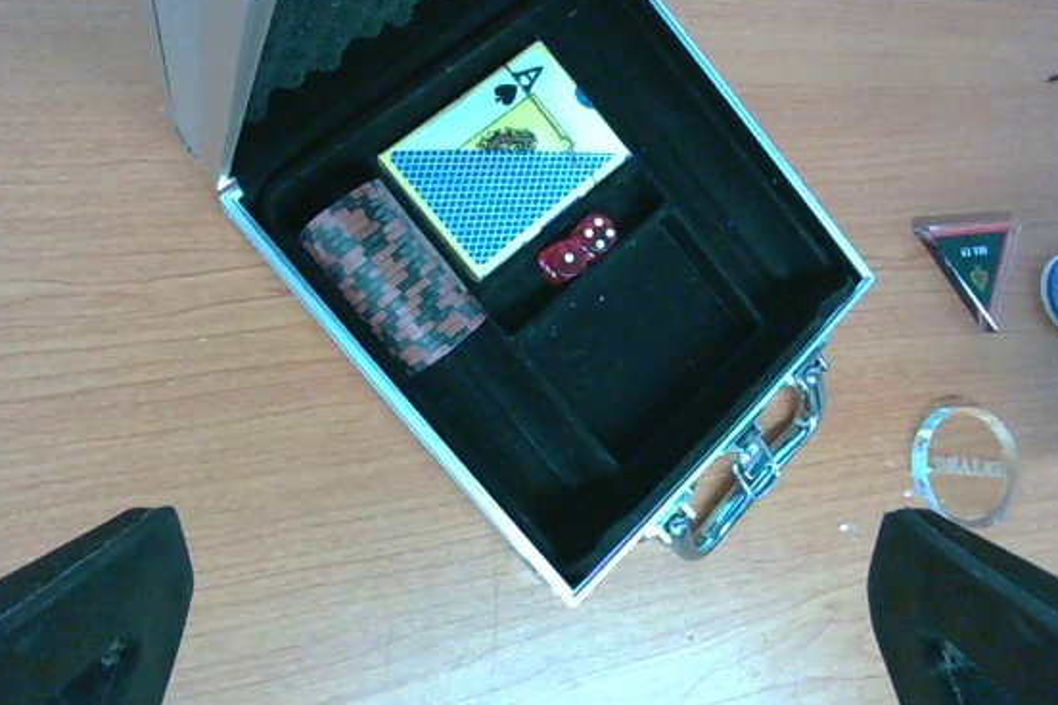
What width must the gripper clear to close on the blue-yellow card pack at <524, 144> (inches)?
2.5 inches.
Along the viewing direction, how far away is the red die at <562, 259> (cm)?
32.0 centimeters.
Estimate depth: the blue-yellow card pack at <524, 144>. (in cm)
31.7 centimeters.
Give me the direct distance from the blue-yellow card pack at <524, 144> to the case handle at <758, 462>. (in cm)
17.5 centimeters.
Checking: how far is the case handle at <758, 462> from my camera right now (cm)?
33.5 centimeters.
